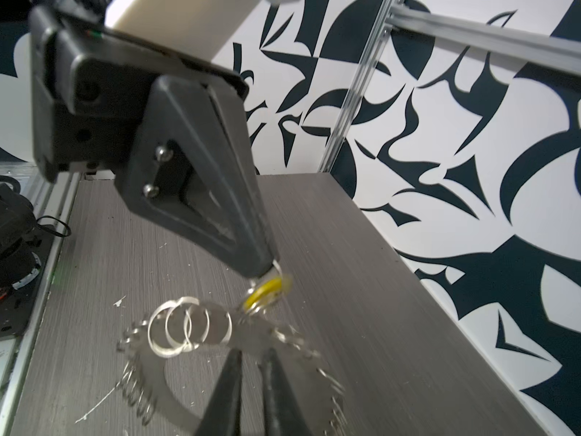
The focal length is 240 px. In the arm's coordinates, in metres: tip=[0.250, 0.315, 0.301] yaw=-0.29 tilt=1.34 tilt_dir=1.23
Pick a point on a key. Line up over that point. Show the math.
Key: at (266, 296)
Where the gripper would land: below the image
Error right in the image ~ 0.005 m
Error up in the image ~ 0.021 m
Image right, in the arm's axes = (cos(yaw), sin(yaw)) = (cos(-0.29), sin(-0.29)) = (0.958, -0.286)
Image up, in the arm's axes = (-sin(yaw), cos(yaw)) = (0.286, 0.958)
Move = error right * image right + error up * image up = 0.005 * (0.958, -0.286) + 0.021 * (0.286, 0.958) = (0.011, 0.019) m
Target = tip + move = (0.250, 0.315) + (0.011, 0.019) = (0.261, 0.334) m
Distance to move = sqrt(0.011**2 + 0.019**2) = 0.022 m
Lined up before the move (within 0.02 m)? 0.022 >= 0.02, so no
